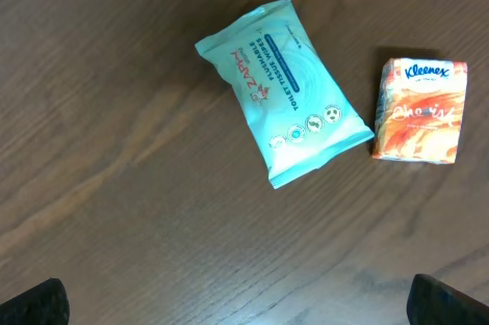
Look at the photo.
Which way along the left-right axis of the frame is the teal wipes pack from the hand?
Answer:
Right.
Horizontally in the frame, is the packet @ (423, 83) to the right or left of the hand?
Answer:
Right.
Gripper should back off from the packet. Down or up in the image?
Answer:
Down.
